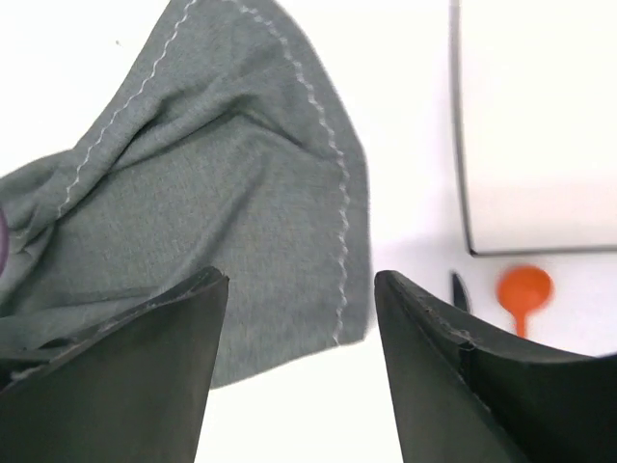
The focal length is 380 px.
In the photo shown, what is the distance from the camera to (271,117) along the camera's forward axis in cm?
33.6

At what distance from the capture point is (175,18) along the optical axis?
34.0 centimetres

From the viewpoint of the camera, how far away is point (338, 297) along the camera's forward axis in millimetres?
339

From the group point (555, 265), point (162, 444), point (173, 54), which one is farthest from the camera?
point (173, 54)

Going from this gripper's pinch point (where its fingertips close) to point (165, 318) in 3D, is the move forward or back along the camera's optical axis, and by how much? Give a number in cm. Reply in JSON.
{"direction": "back", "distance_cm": 6.0}

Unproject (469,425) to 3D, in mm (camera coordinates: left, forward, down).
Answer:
(-30, 68, 36)

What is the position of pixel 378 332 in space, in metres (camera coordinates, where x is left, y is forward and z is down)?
(-0.066, 0.339, 0.092)

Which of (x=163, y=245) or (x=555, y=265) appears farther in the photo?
(x=163, y=245)

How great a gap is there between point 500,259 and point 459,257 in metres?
0.03

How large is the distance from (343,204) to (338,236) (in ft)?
0.09

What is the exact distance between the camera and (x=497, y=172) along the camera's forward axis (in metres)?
0.30

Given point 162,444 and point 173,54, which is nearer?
point 162,444

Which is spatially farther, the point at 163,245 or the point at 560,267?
the point at 163,245

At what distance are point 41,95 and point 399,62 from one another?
1.162 ft

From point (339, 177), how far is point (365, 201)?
3.1cm

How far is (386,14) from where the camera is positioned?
1.042 feet

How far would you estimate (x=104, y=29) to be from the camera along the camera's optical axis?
0.36 m

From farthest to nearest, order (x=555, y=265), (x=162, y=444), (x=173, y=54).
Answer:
(x=173, y=54) > (x=555, y=265) > (x=162, y=444)

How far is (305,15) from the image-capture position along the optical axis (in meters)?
0.32

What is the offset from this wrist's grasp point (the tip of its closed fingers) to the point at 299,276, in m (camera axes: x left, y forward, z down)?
(0.003, 0.194, 0.023)

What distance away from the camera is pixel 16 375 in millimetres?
43

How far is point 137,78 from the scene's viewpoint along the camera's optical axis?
352 mm

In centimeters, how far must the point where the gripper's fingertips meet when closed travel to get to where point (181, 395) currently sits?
6.5

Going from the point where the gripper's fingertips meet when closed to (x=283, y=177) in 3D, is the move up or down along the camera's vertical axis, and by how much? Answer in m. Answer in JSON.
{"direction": "up", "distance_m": 0.066}

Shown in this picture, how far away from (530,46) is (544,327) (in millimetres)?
231

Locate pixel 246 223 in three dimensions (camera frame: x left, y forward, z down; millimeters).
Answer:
(55, 347, -7)

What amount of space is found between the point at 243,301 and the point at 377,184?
0.535ft
